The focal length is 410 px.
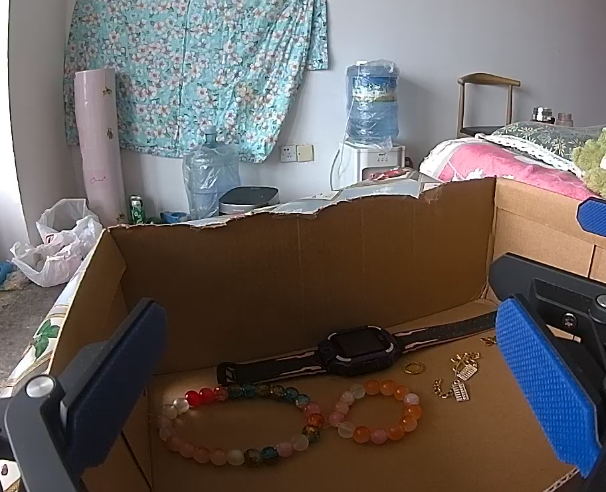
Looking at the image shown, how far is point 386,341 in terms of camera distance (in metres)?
0.277

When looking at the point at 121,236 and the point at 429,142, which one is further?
the point at 429,142

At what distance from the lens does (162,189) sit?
2.014 meters

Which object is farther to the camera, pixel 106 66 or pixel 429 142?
pixel 429 142

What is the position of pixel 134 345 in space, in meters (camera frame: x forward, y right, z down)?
(0.090, -0.040, 0.025)

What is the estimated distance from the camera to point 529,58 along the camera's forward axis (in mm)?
1889

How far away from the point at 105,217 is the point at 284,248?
70.36 inches

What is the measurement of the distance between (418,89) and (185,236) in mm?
2037

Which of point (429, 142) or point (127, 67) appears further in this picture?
point (429, 142)

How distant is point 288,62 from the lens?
1.872 metres

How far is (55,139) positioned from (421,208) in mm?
1937

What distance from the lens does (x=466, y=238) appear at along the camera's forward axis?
1.033ft

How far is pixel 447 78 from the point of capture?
6.426ft

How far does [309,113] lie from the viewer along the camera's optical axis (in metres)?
1.992

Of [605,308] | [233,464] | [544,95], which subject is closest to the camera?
[605,308]

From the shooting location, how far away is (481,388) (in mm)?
239

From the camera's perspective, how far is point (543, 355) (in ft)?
0.253

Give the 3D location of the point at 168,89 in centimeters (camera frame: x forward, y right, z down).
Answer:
(182.9, -67.6, -74.9)

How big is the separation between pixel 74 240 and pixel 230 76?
42.30 inches

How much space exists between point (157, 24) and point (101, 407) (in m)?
2.073

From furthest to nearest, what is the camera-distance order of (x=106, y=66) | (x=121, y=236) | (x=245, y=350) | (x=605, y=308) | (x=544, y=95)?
(x=544, y=95) > (x=106, y=66) > (x=245, y=350) > (x=121, y=236) > (x=605, y=308)

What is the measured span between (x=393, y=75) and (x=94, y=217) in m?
1.503

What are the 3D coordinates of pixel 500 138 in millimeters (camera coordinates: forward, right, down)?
(783, 425, -223)
